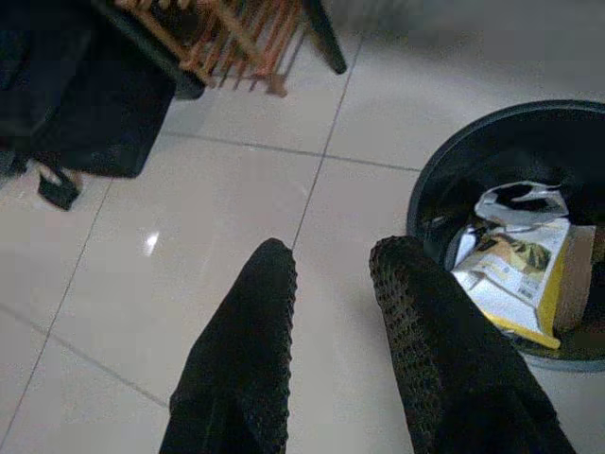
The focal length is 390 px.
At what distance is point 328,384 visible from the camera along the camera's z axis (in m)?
0.632

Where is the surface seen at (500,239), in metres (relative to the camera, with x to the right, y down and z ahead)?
(0.237, 0.014, 0.463)

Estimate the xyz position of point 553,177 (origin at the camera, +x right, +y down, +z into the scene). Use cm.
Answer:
(30.8, -6.3, 47.1)

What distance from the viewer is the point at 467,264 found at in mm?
450

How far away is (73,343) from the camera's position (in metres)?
0.879

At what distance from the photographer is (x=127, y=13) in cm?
68.7

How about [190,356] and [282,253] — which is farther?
[282,253]

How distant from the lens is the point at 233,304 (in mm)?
73

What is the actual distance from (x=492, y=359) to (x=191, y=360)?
0.160 ft

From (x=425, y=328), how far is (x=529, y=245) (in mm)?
454

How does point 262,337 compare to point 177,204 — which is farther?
point 177,204

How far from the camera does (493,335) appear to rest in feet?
0.209

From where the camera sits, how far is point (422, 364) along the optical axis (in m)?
0.067

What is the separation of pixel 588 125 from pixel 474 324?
41.9 centimetres

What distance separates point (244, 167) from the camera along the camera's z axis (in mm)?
817

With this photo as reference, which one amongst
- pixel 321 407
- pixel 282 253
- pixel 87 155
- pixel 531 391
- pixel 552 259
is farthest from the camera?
pixel 87 155

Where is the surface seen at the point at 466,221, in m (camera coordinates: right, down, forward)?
(0.224, -0.009, 0.532)

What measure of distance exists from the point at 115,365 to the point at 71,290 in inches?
9.25

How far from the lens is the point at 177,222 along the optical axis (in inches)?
33.38

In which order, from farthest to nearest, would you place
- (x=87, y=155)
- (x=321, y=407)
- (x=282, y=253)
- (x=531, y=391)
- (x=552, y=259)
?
(x=87, y=155)
(x=321, y=407)
(x=552, y=259)
(x=282, y=253)
(x=531, y=391)

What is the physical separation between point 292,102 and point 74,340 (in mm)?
733

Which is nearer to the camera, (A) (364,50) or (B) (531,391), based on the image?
(B) (531,391)

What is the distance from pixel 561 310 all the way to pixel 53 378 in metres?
1.015
